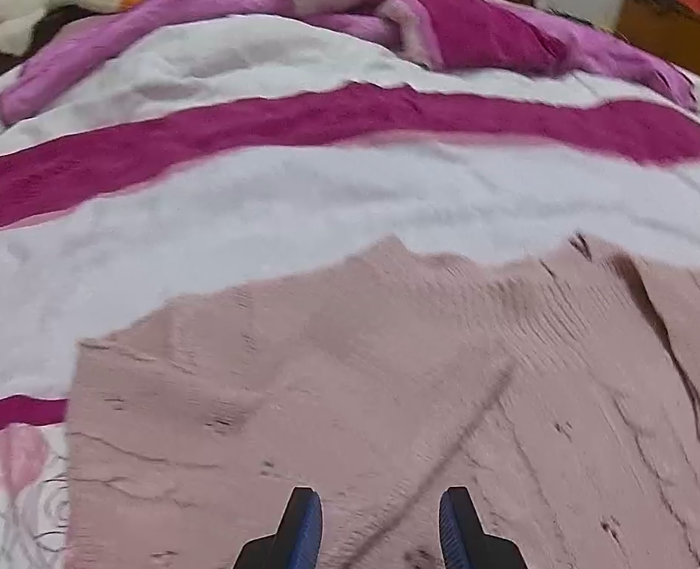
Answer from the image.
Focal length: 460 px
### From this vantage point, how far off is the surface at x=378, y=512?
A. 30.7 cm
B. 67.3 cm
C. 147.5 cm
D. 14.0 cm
D

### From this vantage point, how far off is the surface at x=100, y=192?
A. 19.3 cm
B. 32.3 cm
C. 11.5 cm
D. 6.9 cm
B

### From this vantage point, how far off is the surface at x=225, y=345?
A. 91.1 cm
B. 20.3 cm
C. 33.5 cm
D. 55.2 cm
B

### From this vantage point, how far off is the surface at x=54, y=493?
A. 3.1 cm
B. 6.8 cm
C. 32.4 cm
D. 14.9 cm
D

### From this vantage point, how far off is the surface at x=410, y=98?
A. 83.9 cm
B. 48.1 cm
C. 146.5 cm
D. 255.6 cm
B

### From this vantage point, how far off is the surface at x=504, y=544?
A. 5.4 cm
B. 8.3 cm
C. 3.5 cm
B

